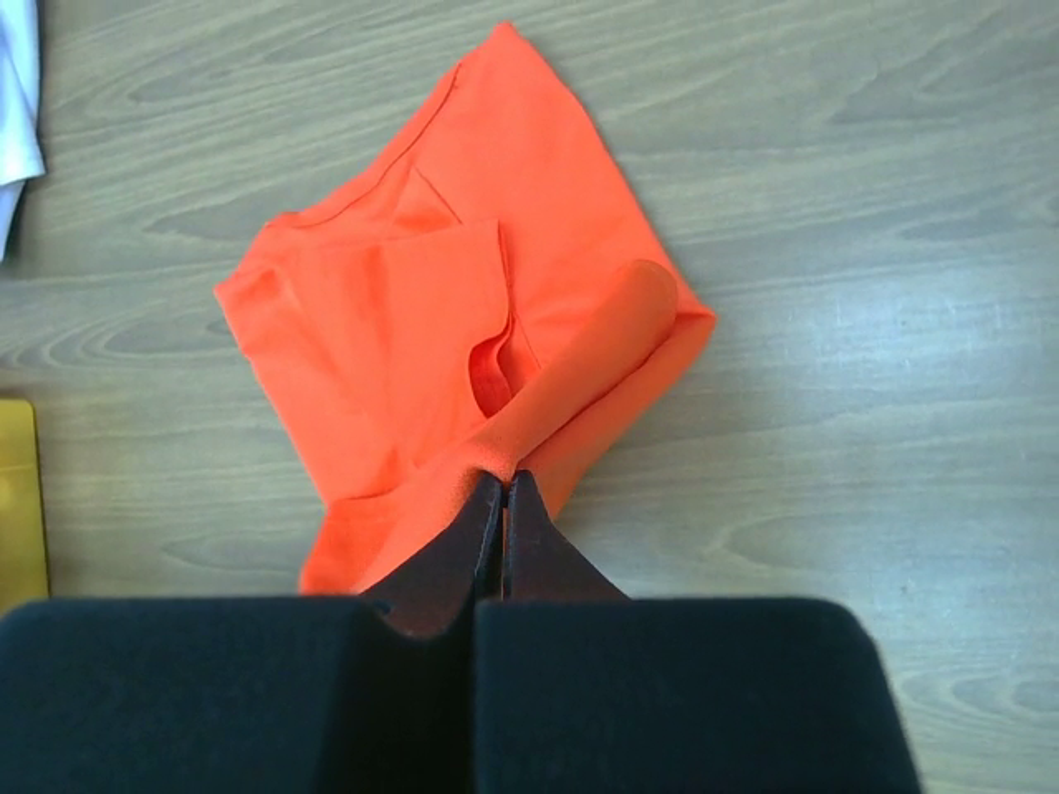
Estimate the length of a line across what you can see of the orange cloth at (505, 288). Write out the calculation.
Physical size ≈ 24.6 cm
Opposite edges: (304, 460), (626, 185)
Size in the image = √((626 - 304)² + (460 - 185)²) = 423 px
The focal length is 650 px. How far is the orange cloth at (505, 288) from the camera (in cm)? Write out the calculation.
Distance = focal length × physical size / size in the image = 650 × 24.6 / 423 = 37.8 cm
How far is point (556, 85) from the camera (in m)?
0.339
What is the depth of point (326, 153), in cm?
39.5
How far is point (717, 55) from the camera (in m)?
0.320
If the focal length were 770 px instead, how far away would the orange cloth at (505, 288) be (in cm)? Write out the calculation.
Distance = focal length × physical size / size in the image = 770 × 24.6 / 423 = 44.8 cm
